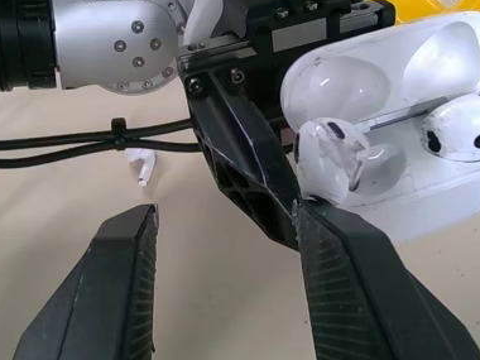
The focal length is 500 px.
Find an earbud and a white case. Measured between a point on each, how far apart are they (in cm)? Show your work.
Earbud: pixel (470, 128), depth ~ 11.0 cm
White case: pixel (380, 80), depth ~ 11.7 cm
Gap across the image ~ 2.1 cm
Depth gap = 11.7 - 11.0 = 0.7 cm
Total distance = sqrt(gap across the image**2 + depth gap**2) = sqrt(2.1**2 + 0.7**2) = 2.2 cm
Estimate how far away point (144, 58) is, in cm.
23.0
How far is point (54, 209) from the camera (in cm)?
30.1
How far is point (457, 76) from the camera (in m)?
0.12
